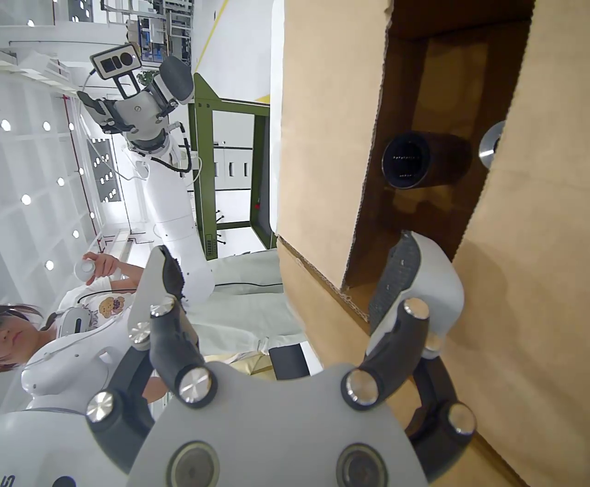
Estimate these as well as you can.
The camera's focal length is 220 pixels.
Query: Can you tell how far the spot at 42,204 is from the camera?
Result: About 4.67 m.
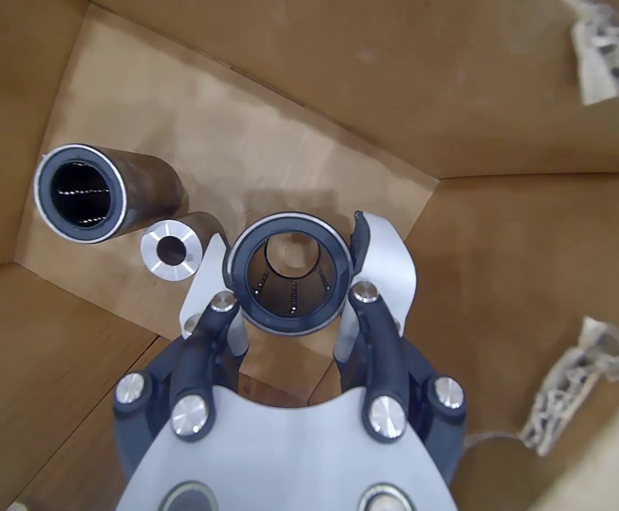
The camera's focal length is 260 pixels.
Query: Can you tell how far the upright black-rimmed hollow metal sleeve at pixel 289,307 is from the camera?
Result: About 0.11 m.
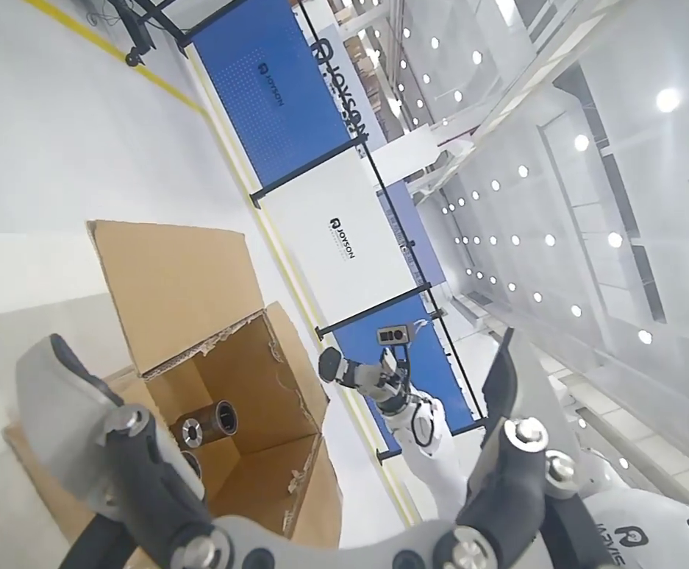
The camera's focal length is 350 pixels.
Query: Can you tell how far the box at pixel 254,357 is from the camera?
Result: About 0.56 m.
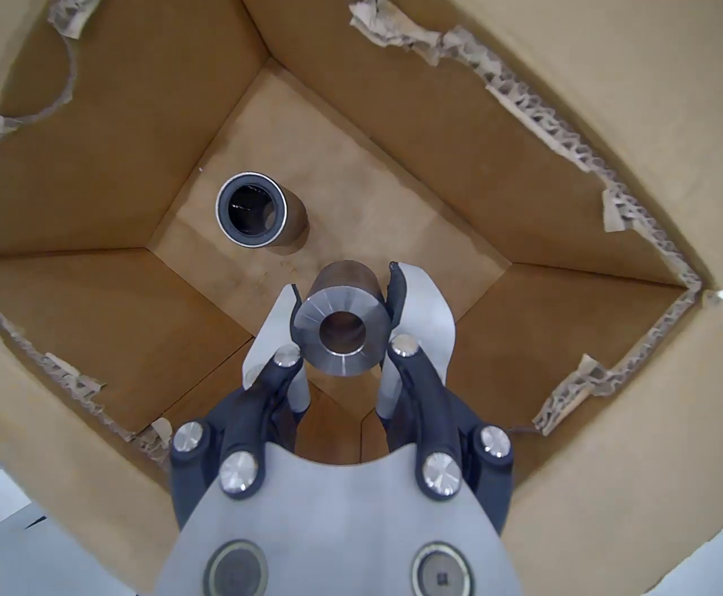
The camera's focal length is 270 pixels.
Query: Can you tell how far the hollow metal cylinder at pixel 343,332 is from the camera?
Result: About 0.10 m.
